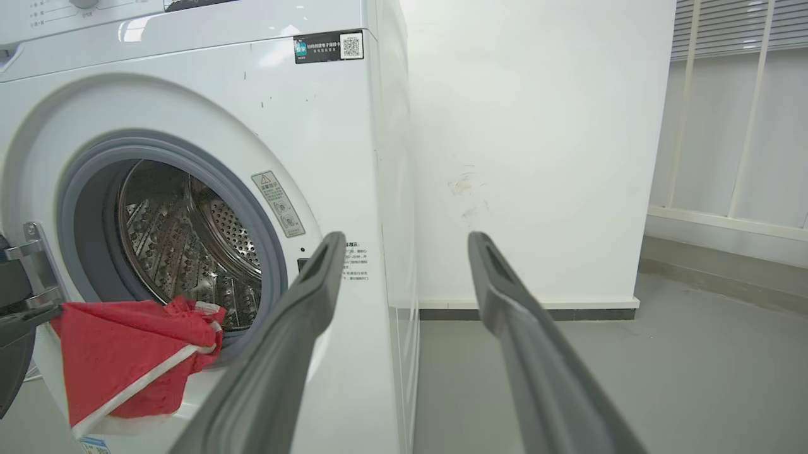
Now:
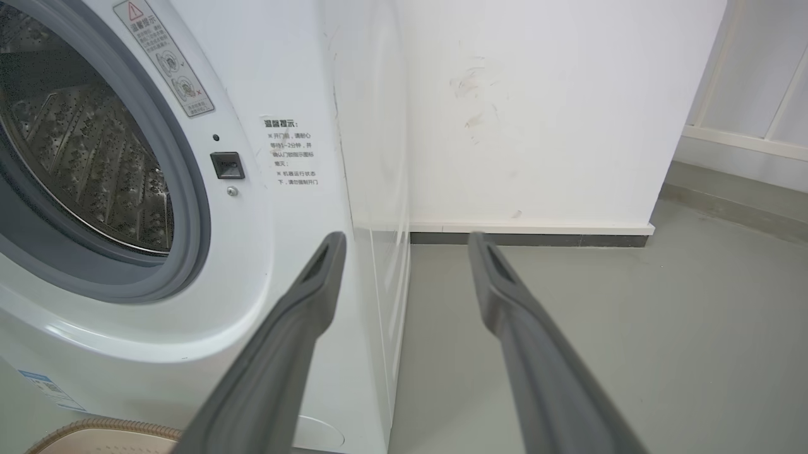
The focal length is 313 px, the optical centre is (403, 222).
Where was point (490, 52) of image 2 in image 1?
[480, 162]
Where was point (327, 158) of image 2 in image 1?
[375, 264]
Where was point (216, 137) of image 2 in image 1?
[302, 249]
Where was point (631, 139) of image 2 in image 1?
[603, 226]
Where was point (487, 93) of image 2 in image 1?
[479, 192]
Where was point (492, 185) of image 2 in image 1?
hidden
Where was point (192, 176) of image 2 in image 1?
[280, 273]
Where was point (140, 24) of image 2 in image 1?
[267, 186]
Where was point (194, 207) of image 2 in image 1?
[277, 293]
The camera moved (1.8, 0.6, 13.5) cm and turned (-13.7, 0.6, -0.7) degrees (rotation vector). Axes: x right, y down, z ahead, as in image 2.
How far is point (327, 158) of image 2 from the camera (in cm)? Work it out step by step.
In image 1: (375, 264)
Lens distortion: small
Without the rotation = (375, 264) rotated by (13.7, -0.6, 0.7) degrees = (372, 188)
Parallax in x = 372 - 327 = 45 px
Pixels from centre = 372 - 403 = -31 px
Depth = (focal length * move right - pixels from centre * move ahead) / parallax = (313 * 1.8 - (-31) * 13.5) / 45 = (563.4 - (-418.5)) / 45 = 981.9 / 45 = 21.8 cm
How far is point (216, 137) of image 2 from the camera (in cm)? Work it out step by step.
In image 1: (302, 249)
Lens distortion: small
Without the rotation = (302, 249) rotated by (13.7, -0.6, 0.7) degrees = (298, 172)
Parallax in x = 298 - 216 = 82 px
Pixels from centre = 298 - 403 = -105 px
Depth = (focal length * move right - pixels from centre * move ahead) / parallax = (313 * 1.8 - (-105) * 13.5) / 82 = (563.4 - (-1417.5)) / 82 = 1980.9 / 82 = 24.2 cm
